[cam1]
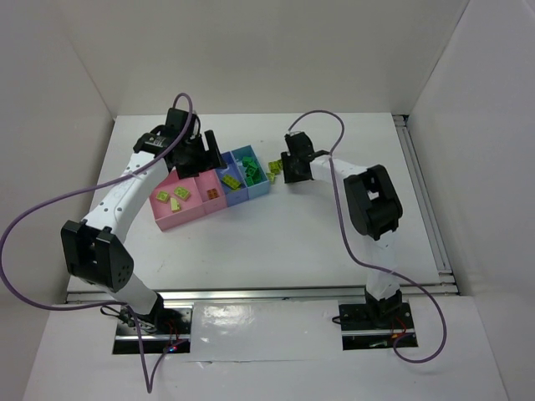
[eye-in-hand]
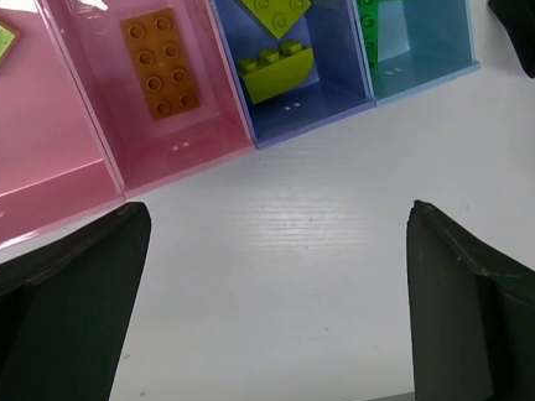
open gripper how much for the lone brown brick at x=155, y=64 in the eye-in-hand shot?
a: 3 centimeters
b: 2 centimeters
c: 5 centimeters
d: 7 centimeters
a
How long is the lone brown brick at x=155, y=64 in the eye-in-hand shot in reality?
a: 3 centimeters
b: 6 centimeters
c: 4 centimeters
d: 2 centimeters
b
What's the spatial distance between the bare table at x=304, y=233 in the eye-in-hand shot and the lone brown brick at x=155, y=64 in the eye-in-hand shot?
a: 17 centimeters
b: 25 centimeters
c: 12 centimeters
a
